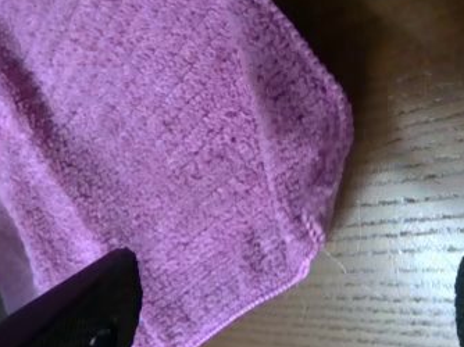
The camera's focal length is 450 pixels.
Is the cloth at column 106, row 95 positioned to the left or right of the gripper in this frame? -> Left
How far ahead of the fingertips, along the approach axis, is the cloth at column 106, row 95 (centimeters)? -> 9.3 cm
